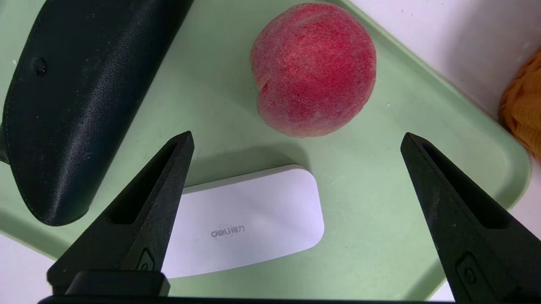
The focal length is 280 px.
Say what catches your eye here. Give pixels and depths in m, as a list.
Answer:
- peach (314, 69): 0.126 m
- white case (254, 223): 0.182 m
- green tray (380, 236): 0.222 m

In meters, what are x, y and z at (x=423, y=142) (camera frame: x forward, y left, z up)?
(0.108, -0.060, 0.005)

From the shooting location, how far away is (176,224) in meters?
0.18

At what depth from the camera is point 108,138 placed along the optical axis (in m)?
0.17

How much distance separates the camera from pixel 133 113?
17.3 centimetres

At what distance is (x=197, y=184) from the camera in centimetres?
20.6

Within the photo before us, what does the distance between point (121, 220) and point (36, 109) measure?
133 millimetres

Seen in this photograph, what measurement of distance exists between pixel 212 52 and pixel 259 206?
0.11 meters

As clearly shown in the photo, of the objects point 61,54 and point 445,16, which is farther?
point 445,16

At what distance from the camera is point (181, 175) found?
10.7cm

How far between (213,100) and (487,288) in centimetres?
17.3

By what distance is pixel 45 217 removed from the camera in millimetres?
166

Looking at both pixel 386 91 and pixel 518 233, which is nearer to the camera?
pixel 518 233

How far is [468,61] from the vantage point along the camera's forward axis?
19.7cm

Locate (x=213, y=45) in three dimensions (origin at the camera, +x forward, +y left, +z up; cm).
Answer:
(18.5, 4.0, 7.4)

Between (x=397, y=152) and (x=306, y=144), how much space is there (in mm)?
70

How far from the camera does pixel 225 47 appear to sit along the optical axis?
0.610ft

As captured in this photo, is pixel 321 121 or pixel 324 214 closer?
pixel 321 121
